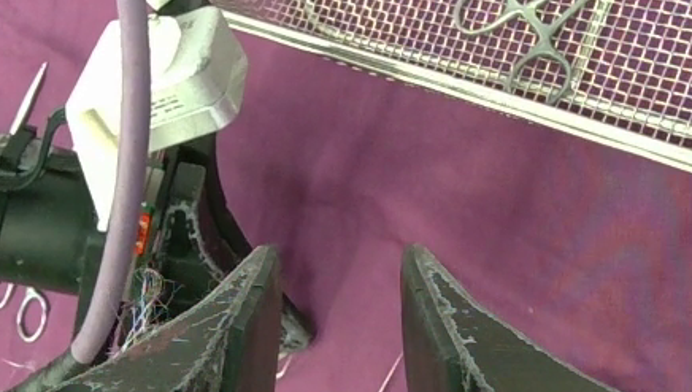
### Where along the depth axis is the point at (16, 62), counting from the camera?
Around 49.6 cm.

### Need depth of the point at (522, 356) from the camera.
About 8.8 cm.

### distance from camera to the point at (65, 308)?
The point at (65, 308) sits about 43.2 cm away.

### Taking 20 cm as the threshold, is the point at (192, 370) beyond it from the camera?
No.

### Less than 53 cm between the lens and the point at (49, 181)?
Yes.

